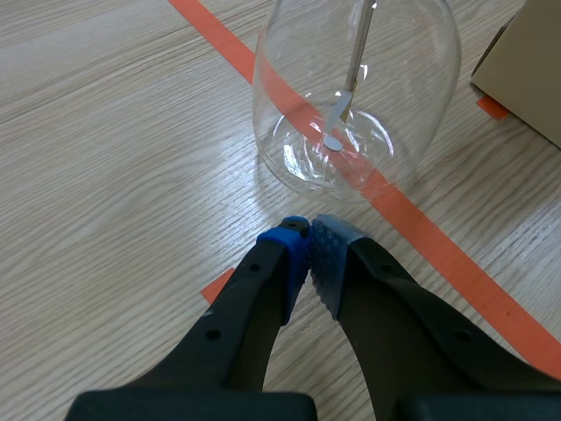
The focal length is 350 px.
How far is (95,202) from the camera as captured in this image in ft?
0.604

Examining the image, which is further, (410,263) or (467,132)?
(467,132)

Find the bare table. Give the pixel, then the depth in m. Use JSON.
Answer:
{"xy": [105, 158], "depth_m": 0.197}

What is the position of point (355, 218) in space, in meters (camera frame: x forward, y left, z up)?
(0.187, -0.039, -0.001)

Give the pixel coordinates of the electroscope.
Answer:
(356, 96)

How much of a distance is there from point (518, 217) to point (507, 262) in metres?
0.030

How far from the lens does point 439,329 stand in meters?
0.067

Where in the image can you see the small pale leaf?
(337, 113)

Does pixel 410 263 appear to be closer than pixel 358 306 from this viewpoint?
No

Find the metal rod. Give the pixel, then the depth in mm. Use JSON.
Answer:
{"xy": [358, 44], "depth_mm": 138}

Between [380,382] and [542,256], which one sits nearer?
[380,382]

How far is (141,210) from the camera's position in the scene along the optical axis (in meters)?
0.183

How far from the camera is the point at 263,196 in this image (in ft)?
0.624

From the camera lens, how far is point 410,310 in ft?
0.242

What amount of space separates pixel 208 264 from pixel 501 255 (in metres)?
0.153

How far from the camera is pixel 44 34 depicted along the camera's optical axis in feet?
0.785

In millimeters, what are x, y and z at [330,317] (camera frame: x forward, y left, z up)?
(163, -22, -47)

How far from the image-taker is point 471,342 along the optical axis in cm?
6.4

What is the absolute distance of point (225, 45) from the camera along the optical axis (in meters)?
0.243

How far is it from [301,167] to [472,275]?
0.106 m

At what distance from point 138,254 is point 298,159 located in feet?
0.325
